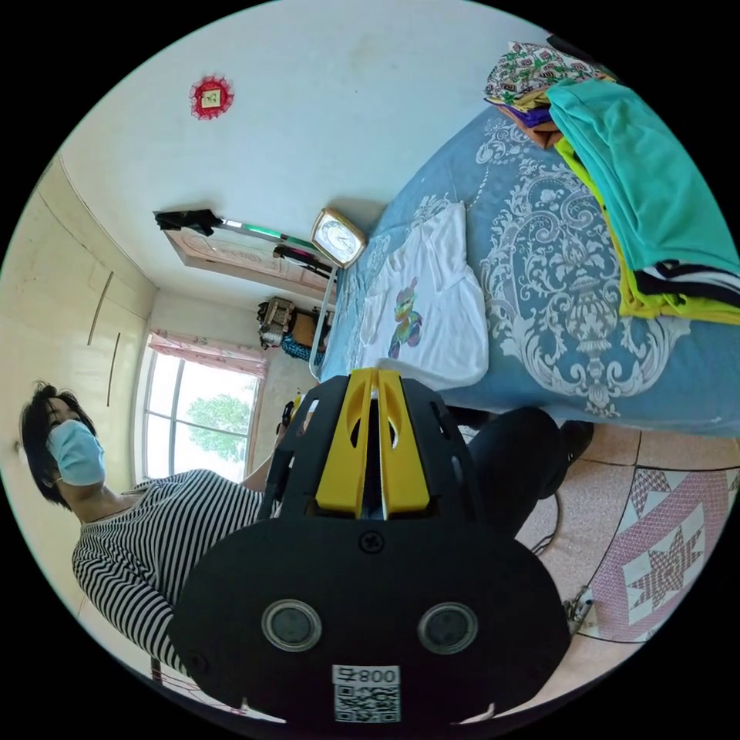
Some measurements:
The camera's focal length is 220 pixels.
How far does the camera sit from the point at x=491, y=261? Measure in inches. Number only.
15.8
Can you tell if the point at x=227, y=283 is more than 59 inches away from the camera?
Yes.
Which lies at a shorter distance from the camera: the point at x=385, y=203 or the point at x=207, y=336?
point at x=385, y=203
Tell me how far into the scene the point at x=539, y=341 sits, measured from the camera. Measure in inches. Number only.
10.9
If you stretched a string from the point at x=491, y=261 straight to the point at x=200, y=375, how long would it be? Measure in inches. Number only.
179.8
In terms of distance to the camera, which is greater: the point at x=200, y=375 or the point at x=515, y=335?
point at x=200, y=375
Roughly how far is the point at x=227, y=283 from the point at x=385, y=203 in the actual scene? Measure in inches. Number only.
105.2
